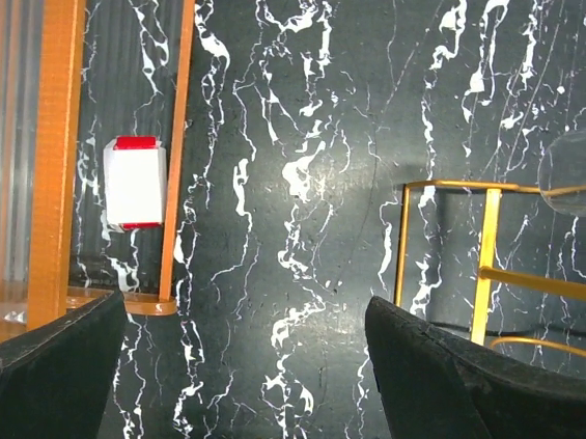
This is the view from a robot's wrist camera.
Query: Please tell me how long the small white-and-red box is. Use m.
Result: 0.08 m.
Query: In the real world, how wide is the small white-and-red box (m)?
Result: 0.05 m.
